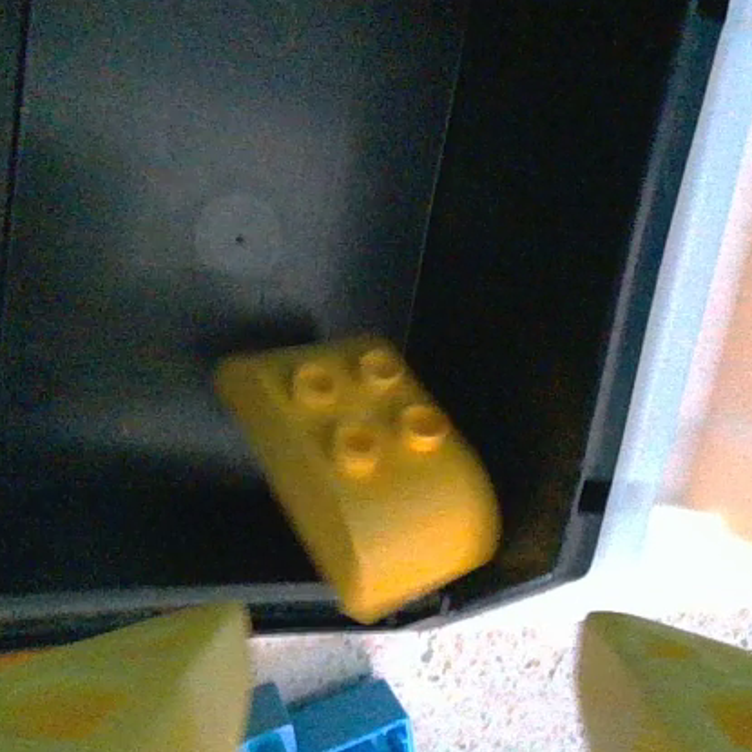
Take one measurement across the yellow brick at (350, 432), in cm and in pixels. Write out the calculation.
Actual size ≈ 5.9 cm
Opposite edges: (301, 347), (440, 587)
Apparent size = sqrt((440 - 301)^2 + (587 - 347)^2) = 277 px
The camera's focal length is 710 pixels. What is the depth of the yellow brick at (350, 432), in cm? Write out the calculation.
Distance = focal length * actual size / apparent size = 710 * 5.9 / 277 = 15.1 cm
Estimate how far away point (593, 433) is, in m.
0.131
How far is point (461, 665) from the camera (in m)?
0.234
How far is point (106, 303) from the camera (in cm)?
16.2
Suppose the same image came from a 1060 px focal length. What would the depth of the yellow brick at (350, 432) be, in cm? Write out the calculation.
Distance = focal length * actual size / apparent size = 1060 * 5.9 / 277 = 22.6 cm
